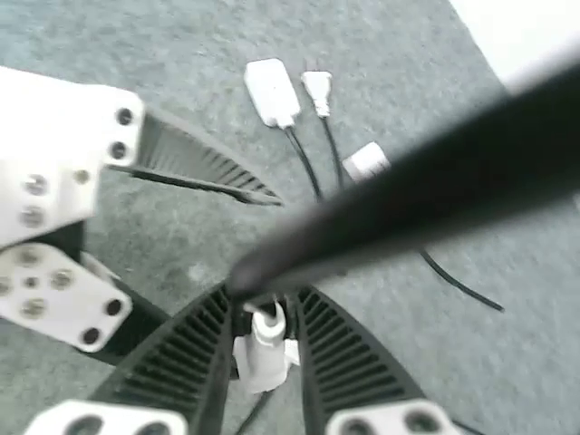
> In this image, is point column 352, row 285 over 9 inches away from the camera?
Yep
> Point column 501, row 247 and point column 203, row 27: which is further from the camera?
Point column 501, row 247
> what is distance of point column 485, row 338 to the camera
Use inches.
14.4 inches
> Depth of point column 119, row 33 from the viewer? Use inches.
12.5 inches
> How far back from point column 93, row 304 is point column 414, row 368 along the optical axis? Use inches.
8.4 inches
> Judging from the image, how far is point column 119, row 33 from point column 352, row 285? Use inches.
10.6 inches
